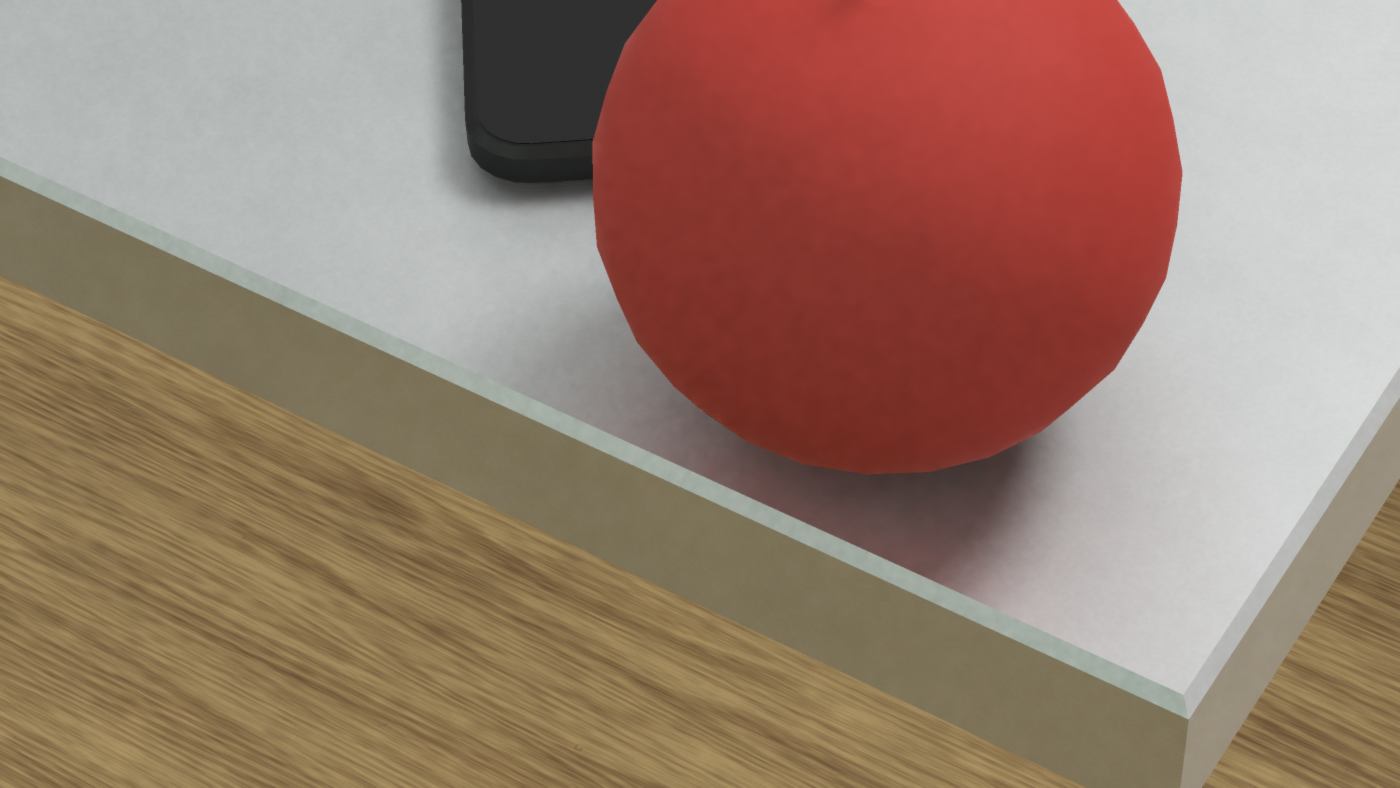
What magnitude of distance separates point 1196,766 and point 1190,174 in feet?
0.337

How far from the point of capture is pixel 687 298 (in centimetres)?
45.2

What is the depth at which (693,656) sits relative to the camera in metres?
1.645

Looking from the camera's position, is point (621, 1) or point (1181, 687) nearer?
point (1181, 687)

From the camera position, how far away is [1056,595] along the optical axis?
0.475m

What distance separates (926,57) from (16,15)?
0.192 meters

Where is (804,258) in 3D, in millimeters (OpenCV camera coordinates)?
(14, -18, 440)

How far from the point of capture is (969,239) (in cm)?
43.9

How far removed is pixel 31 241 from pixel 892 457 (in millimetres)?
165

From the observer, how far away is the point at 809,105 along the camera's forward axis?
440mm

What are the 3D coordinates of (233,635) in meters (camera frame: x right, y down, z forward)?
(-0.230, 0.119, 1.662)

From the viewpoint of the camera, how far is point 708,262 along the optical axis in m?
0.447

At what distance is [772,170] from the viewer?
1.445 feet

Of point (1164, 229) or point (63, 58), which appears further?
point (63, 58)

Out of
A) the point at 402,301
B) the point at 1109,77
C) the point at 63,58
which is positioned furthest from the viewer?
the point at 63,58

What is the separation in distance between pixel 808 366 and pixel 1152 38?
13.3 cm

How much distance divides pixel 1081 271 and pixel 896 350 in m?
0.027

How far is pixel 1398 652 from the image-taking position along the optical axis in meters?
1.633

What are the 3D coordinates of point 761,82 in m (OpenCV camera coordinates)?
(0.008, -0.041, 0.444)

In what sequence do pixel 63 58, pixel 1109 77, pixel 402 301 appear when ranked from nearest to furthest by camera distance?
1. pixel 1109 77
2. pixel 402 301
3. pixel 63 58

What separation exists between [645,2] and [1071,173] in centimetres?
12.7

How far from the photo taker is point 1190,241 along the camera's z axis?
0.522 meters
